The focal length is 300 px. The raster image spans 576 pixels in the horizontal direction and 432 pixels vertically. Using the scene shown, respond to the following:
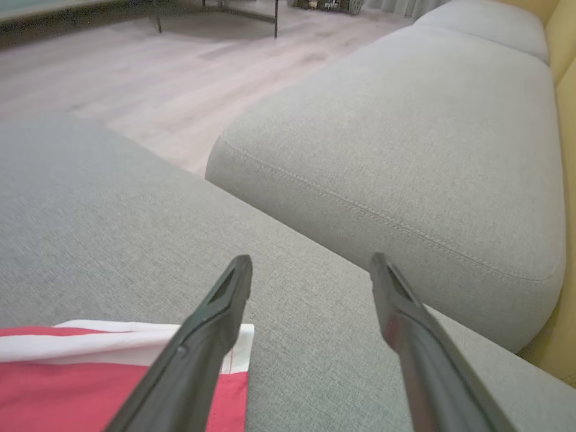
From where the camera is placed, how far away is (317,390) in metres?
0.184

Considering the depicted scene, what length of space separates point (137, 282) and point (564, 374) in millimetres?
476

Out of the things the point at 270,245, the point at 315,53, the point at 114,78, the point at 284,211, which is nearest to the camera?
the point at 270,245

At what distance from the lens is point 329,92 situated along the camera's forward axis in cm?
56.7

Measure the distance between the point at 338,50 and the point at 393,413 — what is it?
217.1cm

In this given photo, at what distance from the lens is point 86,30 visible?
1875 millimetres

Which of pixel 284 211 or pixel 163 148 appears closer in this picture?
pixel 284 211

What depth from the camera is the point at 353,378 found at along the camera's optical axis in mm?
193

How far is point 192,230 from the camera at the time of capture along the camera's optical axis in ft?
0.953

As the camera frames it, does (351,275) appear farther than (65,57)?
No

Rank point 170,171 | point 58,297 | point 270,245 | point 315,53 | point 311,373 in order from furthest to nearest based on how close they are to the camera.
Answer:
point 315,53
point 170,171
point 270,245
point 58,297
point 311,373

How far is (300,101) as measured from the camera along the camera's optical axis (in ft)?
1.772

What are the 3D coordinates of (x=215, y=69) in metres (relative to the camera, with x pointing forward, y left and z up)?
(1.561, 0.362, 0.729)

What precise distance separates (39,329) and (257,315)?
5.24 inches

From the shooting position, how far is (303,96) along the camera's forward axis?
0.552m

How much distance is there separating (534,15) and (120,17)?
8.527 feet

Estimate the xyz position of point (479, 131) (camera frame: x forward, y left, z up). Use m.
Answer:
(0.493, -0.326, 0.145)

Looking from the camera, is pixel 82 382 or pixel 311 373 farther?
pixel 311 373

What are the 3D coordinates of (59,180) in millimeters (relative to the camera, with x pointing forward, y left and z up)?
(333, 246, 38)

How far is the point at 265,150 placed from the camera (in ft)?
1.498

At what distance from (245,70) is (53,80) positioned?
2.790ft

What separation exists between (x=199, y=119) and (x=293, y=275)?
1079mm

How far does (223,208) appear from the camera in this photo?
328mm
